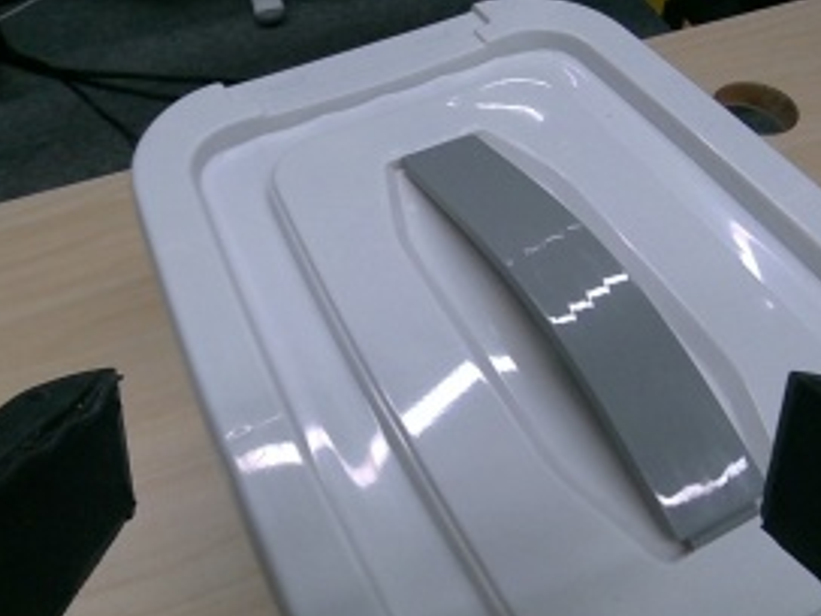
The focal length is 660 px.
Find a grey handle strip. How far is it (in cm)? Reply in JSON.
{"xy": [590, 339], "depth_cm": 15.4}
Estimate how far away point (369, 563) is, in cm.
13.3
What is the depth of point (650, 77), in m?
0.207
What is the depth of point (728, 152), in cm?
18.9
